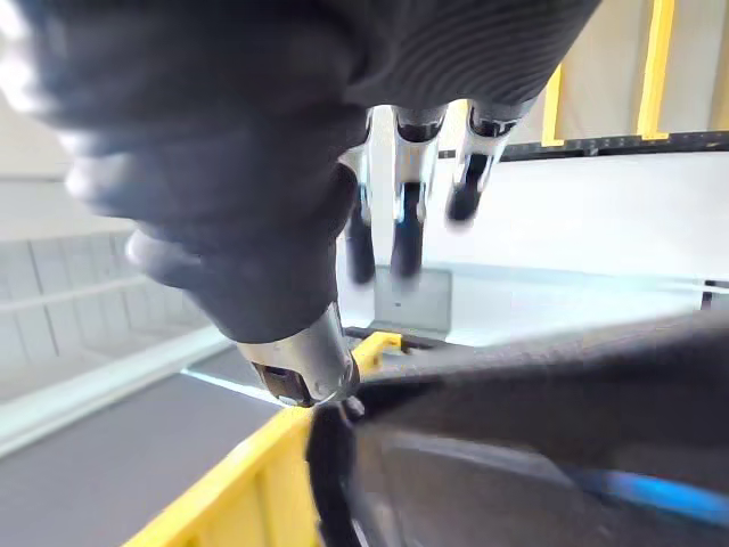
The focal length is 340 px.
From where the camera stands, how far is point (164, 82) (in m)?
0.039

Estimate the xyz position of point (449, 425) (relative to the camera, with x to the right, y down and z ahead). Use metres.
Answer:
(0.031, 0.046, 0.114)

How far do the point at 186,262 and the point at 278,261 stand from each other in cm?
1.6

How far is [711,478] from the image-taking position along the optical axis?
0.288 ft

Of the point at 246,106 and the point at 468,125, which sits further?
the point at 468,125

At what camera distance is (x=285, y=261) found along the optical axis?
6.3cm

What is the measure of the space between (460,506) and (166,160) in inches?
5.02

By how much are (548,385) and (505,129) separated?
0.324ft

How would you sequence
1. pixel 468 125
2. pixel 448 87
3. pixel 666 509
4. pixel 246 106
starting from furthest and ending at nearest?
pixel 468 125, pixel 666 509, pixel 448 87, pixel 246 106

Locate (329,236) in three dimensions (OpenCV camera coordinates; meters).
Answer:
(-0.005, -0.009, 0.064)

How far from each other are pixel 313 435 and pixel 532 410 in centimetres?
7.8

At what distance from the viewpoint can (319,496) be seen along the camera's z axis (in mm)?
133

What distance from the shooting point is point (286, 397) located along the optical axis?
0.331 feet

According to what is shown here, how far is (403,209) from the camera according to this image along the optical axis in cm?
16.2

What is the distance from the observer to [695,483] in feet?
0.292

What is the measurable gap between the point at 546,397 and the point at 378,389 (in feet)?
0.174

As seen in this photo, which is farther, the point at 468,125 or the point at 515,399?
the point at 468,125

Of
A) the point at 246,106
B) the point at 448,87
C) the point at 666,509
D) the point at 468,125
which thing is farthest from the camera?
the point at 468,125

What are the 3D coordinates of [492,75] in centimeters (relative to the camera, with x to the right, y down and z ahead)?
(2.7, -4.1, 6.7)

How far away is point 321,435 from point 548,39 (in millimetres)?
130

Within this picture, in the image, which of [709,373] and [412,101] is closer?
[412,101]

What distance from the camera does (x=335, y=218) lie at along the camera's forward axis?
62mm

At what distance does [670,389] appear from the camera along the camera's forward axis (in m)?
0.097
